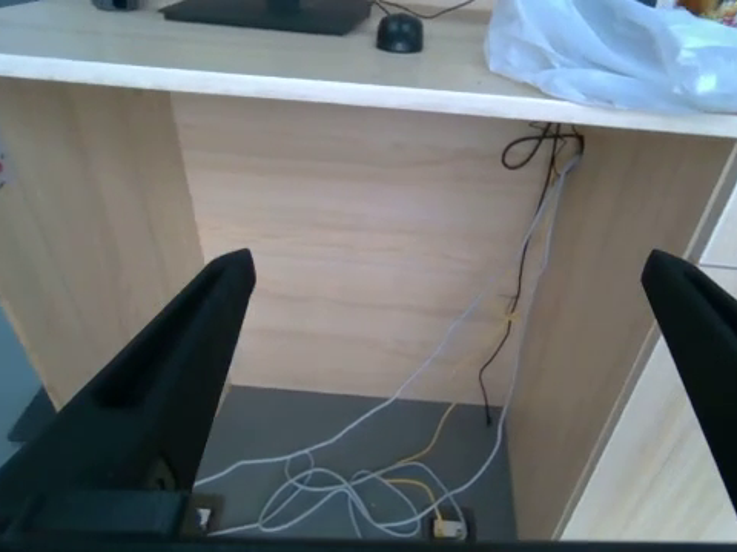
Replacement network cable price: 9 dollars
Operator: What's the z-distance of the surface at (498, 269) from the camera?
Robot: 1051 mm
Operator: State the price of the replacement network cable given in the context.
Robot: The replacement network cable costs 9 dollars.
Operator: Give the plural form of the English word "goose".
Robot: Geese
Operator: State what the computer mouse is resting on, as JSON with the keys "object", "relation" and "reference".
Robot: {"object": "computer mouse", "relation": "on", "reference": "desk"}
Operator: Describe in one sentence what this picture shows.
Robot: A light wooden desk with a black mouse and a plastic bag on top is seen between two black gripper fingers, with tangled cables hanging down to the grey floor beneath it.
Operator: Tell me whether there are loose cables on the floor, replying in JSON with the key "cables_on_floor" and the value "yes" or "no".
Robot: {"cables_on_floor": "yes"}
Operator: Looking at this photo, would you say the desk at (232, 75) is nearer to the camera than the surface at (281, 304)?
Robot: Yes
